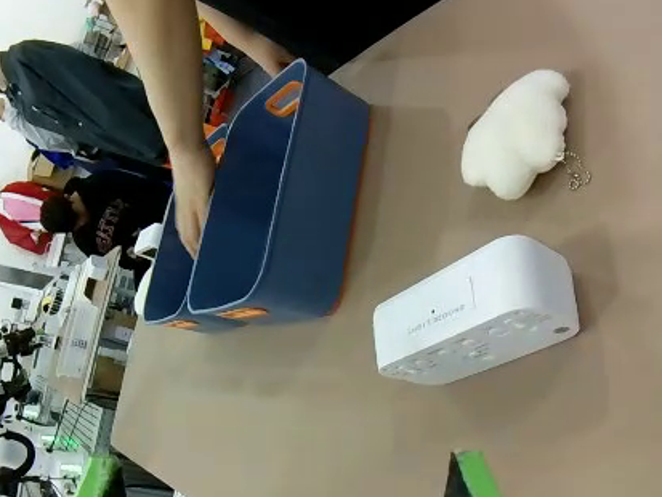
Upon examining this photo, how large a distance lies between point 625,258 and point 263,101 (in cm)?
52.5

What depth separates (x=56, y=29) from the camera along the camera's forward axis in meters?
4.97

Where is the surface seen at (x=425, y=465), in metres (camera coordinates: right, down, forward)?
(0.074, 0.162, 0.415)

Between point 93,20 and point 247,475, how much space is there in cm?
535.3

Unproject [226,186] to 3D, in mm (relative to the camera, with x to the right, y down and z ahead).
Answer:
(-135, -82, 755)

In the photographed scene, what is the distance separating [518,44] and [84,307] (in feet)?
8.05

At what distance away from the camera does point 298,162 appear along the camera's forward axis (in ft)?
1.90

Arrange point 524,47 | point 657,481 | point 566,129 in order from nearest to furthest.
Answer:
point 657,481 < point 566,129 < point 524,47

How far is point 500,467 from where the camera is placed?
360 mm

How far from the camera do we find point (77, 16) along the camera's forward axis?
4943 mm

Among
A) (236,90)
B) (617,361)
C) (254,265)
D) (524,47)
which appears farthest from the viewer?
(236,90)

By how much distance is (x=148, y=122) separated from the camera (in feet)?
7.53

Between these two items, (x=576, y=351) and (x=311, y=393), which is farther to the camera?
(x=311, y=393)

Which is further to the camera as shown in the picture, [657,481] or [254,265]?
[254,265]

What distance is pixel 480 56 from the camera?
52.2cm

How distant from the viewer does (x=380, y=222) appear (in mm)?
579

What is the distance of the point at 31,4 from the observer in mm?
4707

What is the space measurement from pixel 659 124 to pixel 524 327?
16.6 cm

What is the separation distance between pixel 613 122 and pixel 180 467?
0.74 metres

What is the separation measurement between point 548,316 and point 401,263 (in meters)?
0.21

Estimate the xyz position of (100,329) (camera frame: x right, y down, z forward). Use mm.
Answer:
(-1020, 349, 2418)

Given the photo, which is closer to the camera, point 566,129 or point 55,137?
point 566,129

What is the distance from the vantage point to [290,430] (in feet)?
1.93
